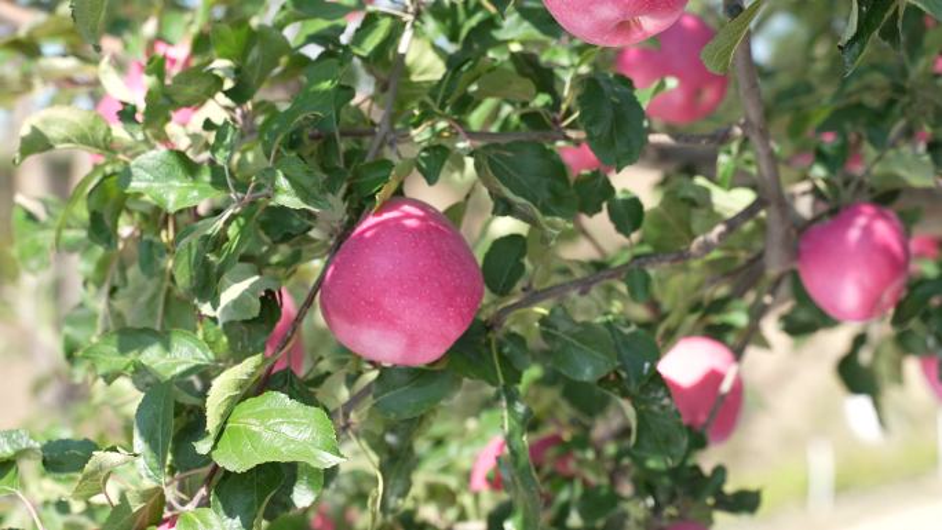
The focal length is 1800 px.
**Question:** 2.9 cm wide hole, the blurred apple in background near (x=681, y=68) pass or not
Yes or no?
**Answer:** No.

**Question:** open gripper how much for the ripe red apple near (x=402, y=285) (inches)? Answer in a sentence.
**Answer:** The true width of the ripe red apple near (x=402, y=285) is 3.1 in.

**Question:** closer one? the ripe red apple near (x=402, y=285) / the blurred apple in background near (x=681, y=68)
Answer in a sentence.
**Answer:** Of the ripe red apple near (x=402, y=285) and the blurred apple in background near (x=681, y=68), the camera is closer to the ripe red apple.

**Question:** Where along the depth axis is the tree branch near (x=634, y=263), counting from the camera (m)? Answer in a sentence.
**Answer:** The tree branch near (x=634, y=263) lies at roughly 1.002 m from the camera.

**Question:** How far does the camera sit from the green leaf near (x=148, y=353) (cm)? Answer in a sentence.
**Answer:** From the lens, the green leaf near (x=148, y=353) is about 87.9 cm away.

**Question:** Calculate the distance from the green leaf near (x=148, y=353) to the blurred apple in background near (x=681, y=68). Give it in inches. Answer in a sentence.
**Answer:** The distance from the green leaf near (x=148, y=353) to the blurred apple in background near (x=681, y=68) is 23.3 in.

